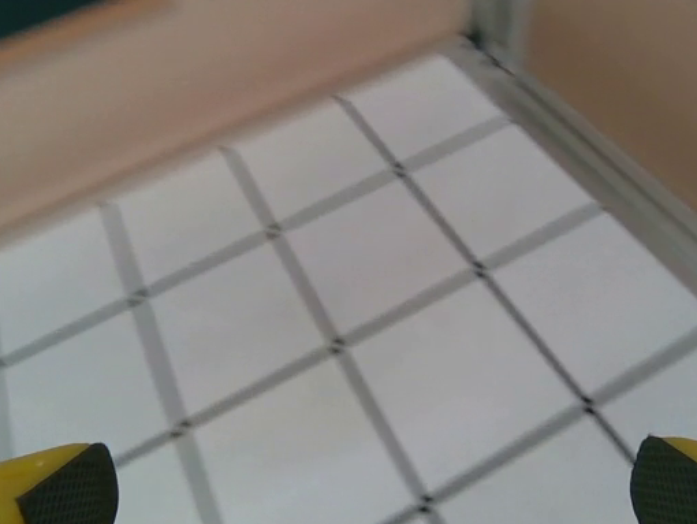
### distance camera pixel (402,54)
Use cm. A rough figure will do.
47 cm from the camera.

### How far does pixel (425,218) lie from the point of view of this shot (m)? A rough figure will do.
Looks like 0.36 m.

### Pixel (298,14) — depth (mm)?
Around 413 mm.

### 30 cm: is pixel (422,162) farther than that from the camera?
Yep.

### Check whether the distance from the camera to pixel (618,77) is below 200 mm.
Nope.

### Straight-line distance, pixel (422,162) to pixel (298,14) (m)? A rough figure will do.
Around 0.15 m.

